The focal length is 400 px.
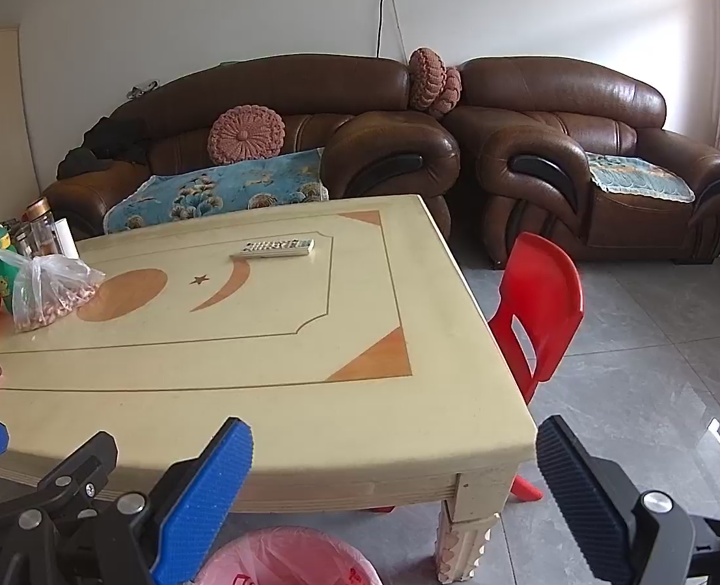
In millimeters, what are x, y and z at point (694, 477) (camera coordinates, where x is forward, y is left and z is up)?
(645, -819, -450)

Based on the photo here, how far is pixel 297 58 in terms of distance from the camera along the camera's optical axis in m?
1.774

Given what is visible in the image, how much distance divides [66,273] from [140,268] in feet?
0.598

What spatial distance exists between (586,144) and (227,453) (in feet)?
7.043

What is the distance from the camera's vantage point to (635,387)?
3.095 ft

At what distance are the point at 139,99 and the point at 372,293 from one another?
2.021m

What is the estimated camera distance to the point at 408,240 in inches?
30.32

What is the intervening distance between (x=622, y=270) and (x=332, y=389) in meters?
1.638

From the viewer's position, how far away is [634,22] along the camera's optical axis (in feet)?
5.315

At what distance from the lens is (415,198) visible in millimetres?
994

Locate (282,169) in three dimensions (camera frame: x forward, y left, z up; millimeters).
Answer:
(1499, 306, 483)

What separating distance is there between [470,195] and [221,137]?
1.141m

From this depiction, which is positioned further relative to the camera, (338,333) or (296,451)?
(338,333)

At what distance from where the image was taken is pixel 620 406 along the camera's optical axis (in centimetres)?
89.7

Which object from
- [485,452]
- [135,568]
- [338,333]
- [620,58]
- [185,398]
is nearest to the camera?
[135,568]

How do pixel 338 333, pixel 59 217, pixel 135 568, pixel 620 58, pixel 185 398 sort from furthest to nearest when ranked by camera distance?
pixel 620 58, pixel 59 217, pixel 338 333, pixel 185 398, pixel 135 568

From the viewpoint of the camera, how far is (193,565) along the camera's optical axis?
3.21 inches

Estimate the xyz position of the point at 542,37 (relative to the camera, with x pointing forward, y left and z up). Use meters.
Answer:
(1.778, -1.002, 1.486)

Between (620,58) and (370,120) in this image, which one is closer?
(370,120)

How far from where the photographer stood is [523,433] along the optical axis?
356 mm

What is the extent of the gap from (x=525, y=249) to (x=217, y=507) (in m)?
0.733

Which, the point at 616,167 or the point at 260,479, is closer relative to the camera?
the point at 260,479

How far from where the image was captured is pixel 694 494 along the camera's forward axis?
0.607 metres
